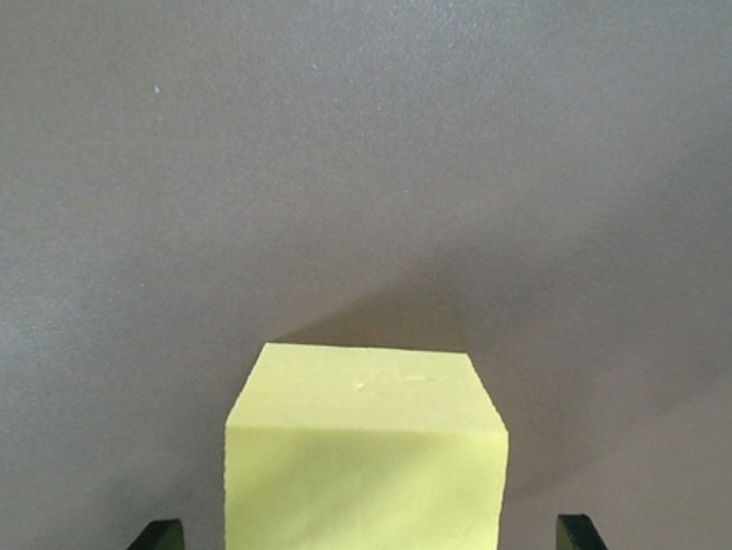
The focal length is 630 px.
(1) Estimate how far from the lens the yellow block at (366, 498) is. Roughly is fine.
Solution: 14 cm
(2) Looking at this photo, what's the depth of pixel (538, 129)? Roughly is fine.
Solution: 18 cm
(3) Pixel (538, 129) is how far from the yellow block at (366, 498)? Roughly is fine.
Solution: 11 cm
